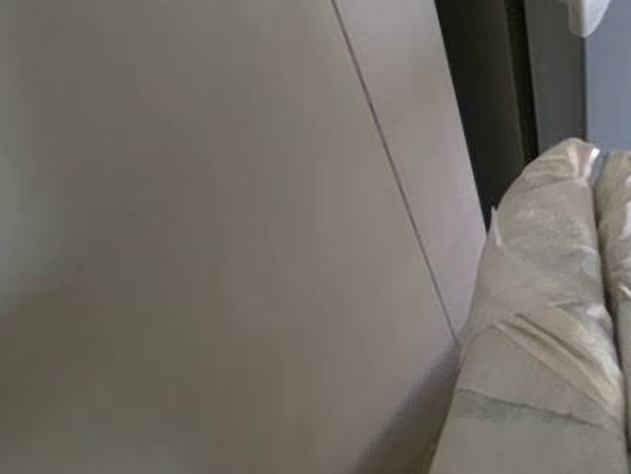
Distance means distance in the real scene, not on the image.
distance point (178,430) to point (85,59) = 12.0 inches
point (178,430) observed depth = 26.2 inches
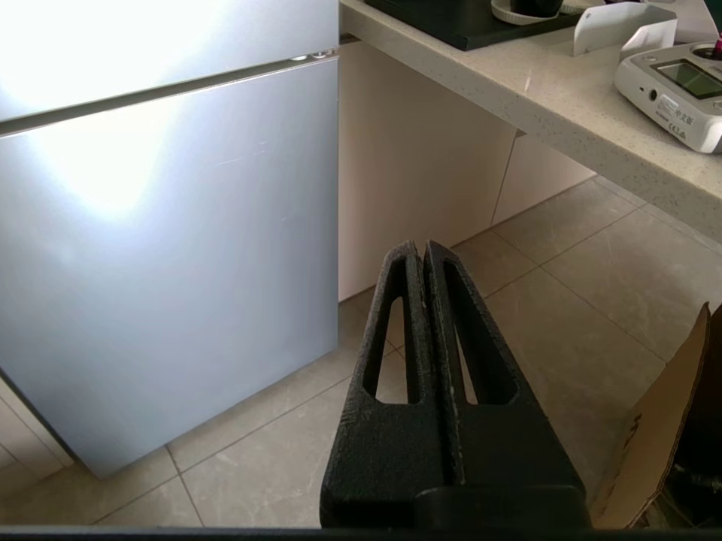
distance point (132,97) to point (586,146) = 22.1 inches
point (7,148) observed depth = 22.9 inches
